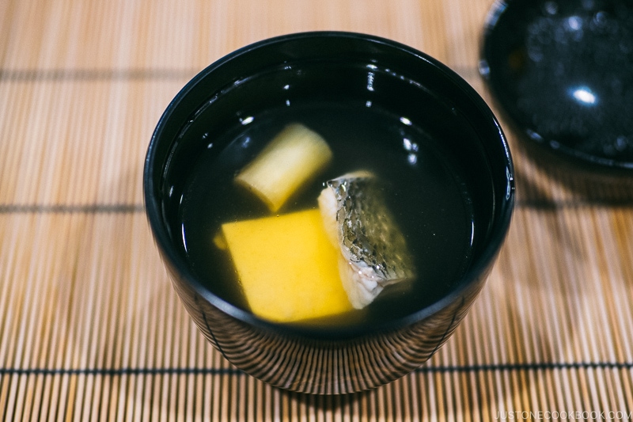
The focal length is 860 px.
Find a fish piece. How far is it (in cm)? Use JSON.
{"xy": [364, 237], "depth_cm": 28.7}
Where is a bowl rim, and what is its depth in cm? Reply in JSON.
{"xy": [301, 328], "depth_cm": 22.8}
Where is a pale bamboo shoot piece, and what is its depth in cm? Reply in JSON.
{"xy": [286, 165], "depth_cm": 30.9}
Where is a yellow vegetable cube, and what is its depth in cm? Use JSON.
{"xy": [286, 267], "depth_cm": 28.2}
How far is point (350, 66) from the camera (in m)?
0.296
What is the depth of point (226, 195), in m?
0.301
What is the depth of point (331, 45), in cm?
28.5
